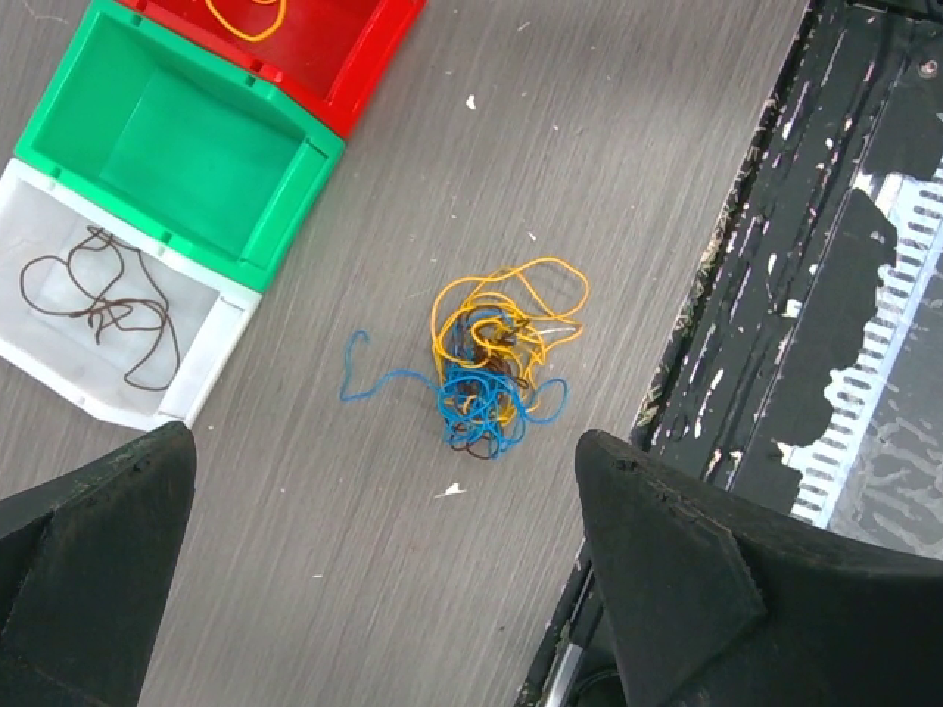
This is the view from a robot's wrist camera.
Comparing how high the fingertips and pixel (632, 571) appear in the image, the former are higher.
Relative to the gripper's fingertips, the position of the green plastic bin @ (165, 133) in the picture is higher.
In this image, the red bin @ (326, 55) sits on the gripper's left.
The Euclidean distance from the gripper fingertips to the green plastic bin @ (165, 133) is 0.420 meters.
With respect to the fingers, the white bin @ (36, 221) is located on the left.
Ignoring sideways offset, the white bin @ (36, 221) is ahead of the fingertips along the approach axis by 0.279 meters.
